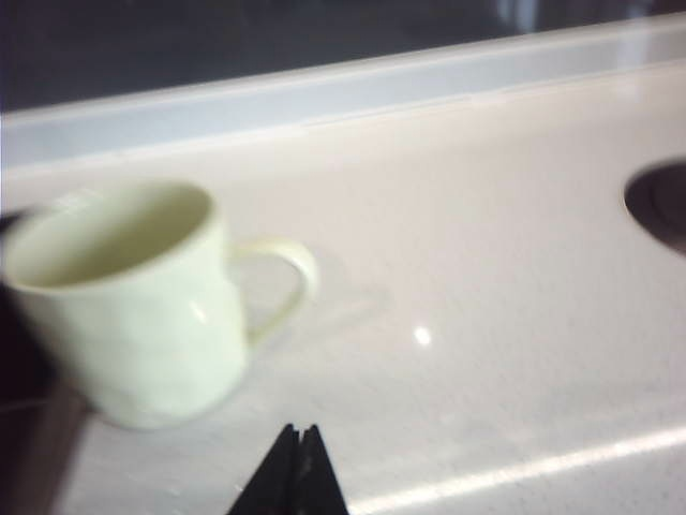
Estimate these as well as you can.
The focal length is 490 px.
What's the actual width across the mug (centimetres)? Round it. about 9 centimetres
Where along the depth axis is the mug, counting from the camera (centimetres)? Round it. about 19 centimetres
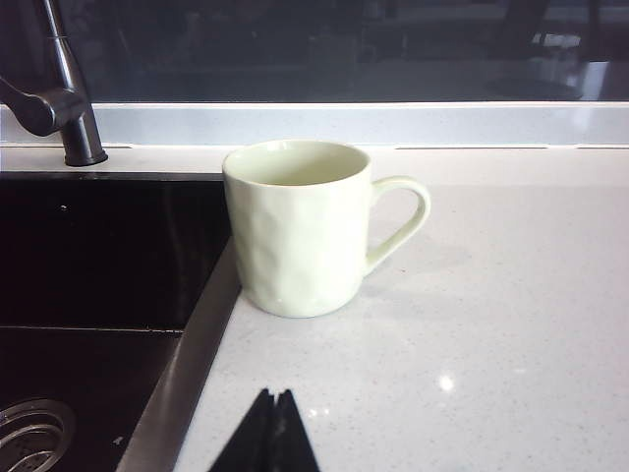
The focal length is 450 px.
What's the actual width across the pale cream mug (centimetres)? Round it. about 12 centimetres
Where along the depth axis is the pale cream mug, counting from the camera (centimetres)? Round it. about 24 centimetres
